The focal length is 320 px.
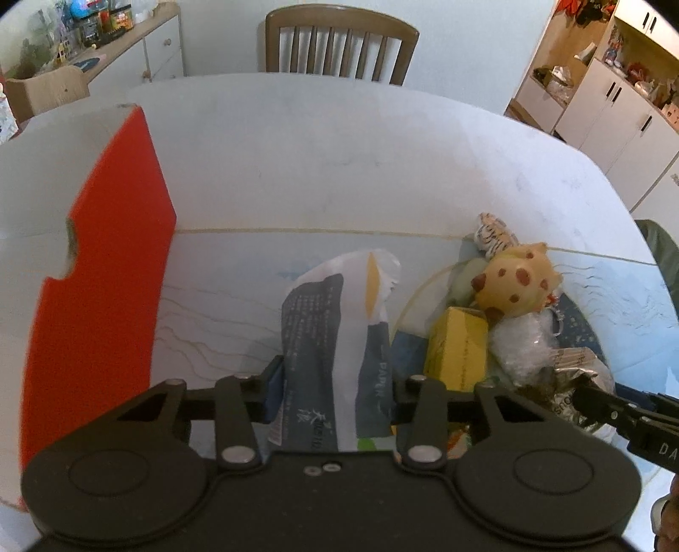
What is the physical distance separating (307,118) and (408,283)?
0.191 meters

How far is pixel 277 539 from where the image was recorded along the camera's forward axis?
38 mm

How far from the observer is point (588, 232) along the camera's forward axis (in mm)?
277

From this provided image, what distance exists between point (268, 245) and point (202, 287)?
0.049 metres

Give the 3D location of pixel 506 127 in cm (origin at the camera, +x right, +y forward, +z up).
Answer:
(23.7, 35.2, 22.3)

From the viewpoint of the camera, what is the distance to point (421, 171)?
10.16 inches

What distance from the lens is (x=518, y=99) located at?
2.039m

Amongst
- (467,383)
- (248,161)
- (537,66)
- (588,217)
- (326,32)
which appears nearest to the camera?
(467,383)

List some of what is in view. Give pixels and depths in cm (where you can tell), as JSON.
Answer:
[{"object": "yellow plush toy", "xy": [512, 280], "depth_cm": 15.2}, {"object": "small striped plush", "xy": [492, 234], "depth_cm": 20.3}, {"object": "wooden chair", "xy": [341, 18], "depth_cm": 63.6}, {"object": "yellow carton", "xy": [456, 353], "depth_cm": 14.8}, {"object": "pale blue table mat", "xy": [212, 306], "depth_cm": 17.0}, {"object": "clear plastic bag", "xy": [520, 344]}]

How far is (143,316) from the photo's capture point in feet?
0.471

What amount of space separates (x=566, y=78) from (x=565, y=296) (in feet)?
8.373

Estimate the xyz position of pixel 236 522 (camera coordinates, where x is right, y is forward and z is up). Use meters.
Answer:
(-0.017, 0.041, -0.039)

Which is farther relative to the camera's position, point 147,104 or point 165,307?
point 147,104

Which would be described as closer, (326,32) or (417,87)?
(326,32)

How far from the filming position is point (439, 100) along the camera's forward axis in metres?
0.346

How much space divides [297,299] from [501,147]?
0.334 m

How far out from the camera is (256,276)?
18.4 cm

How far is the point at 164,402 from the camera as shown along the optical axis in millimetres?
83
